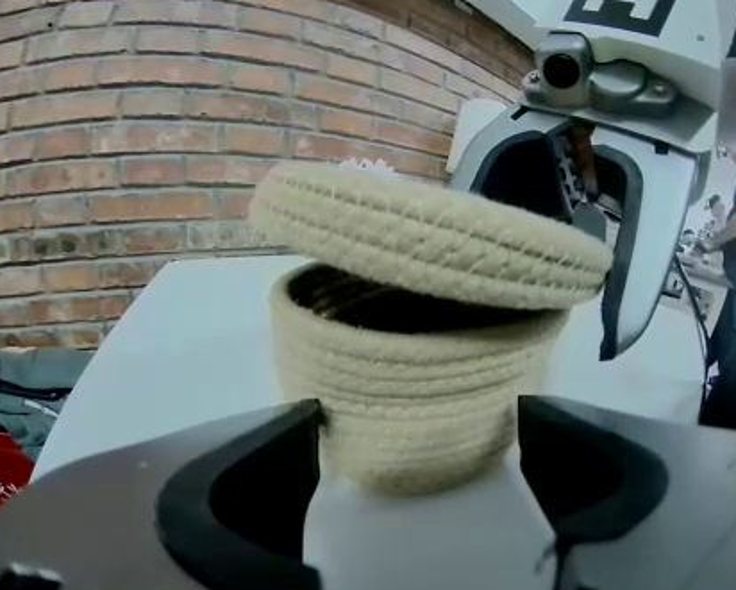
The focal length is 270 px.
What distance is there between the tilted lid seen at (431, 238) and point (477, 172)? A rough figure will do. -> 99 millimeters
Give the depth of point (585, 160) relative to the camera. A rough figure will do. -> 119 millimeters
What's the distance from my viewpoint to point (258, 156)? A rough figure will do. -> 463 millimeters
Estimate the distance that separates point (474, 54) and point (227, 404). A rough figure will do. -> 906 millimeters
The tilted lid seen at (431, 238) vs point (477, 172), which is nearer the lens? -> The tilted lid seen at (431, 238)
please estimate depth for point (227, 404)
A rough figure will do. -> 178 millimeters
